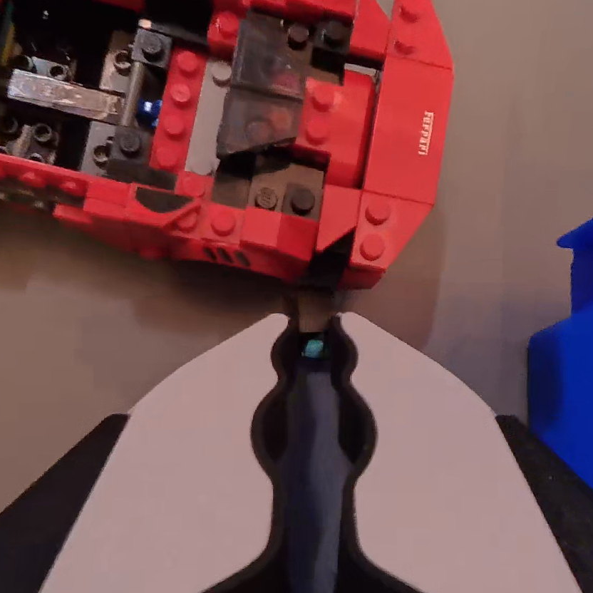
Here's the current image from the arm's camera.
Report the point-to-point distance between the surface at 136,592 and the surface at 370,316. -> 101mm
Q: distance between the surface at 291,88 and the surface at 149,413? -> 77mm
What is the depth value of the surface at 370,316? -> 154mm
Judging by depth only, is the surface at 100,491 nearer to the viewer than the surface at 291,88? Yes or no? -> Yes
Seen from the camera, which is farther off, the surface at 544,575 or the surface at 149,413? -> The surface at 149,413
